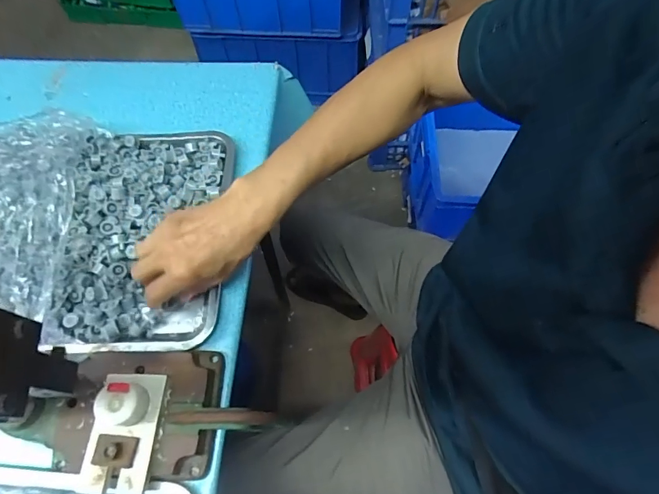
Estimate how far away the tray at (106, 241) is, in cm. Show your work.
Opposite edges: (136, 135), (136, 352)
Real size ≈ 25.2 cm
Size in the image = 352 - 135 = 217 px
Focal length ≈ 410 px
Depth = focal length × real size / size in the image = 410 × 25.2 / 217 = 47.6 cm
